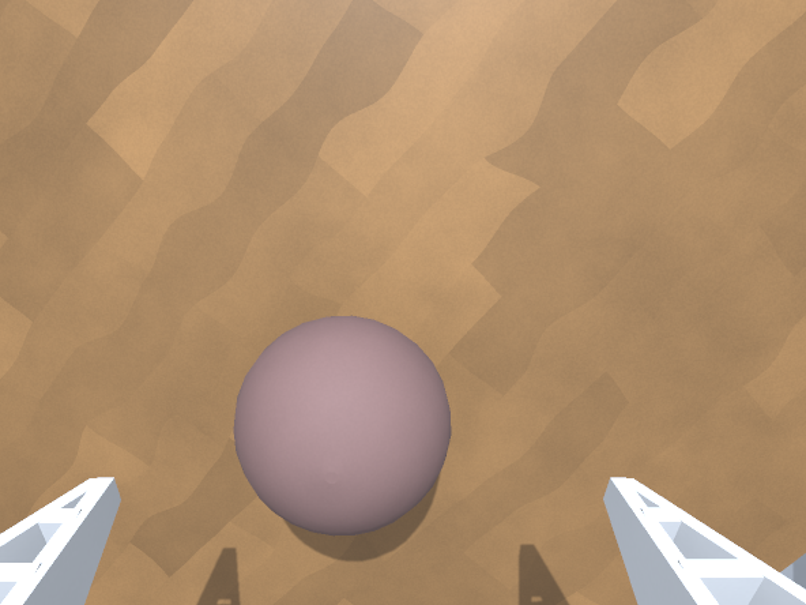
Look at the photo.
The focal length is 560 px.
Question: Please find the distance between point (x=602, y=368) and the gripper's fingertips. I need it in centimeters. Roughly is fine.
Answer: 12

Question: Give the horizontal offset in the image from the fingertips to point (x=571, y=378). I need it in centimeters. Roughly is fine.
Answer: right: 7

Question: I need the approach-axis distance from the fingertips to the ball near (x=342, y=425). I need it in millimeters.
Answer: 24

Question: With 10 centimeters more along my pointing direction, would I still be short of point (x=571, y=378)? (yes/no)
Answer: No.

